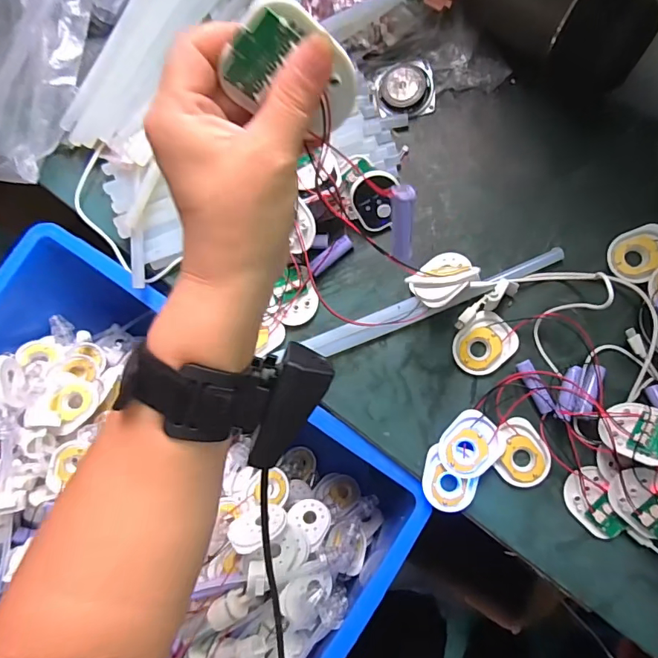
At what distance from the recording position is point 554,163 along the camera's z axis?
42.1 cm

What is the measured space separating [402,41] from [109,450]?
0.45m

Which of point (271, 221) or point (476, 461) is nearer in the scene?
point (271, 221)

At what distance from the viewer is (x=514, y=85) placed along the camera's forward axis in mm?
433

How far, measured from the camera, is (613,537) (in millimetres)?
363

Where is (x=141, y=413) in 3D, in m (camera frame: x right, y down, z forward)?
(-0.084, 0.038, 0.217)

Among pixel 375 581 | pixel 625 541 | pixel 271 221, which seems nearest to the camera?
pixel 271 221

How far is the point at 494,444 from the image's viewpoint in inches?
15.37

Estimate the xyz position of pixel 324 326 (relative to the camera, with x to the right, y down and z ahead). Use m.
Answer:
(-0.002, -0.002, 0.461)

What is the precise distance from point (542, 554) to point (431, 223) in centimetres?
32.3

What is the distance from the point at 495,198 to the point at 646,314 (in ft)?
0.57

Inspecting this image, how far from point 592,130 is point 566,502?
348 millimetres

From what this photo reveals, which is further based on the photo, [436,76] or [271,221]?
[436,76]

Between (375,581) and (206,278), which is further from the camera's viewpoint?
(375,581)

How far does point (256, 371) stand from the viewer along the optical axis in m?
0.25

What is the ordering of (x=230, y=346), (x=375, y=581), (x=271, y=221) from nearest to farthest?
1. (x=271, y=221)
2. (x=230, y=346)
3. (x=375, y=581)

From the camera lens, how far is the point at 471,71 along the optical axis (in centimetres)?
44.2

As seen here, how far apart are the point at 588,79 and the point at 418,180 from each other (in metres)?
0.18

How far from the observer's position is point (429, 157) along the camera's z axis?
0.45m

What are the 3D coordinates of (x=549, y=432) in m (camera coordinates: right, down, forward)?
(0.200, 0.093, 0.388)

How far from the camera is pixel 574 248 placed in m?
0.41

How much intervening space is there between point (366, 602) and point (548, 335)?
1.004ft

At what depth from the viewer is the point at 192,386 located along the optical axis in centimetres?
21.5
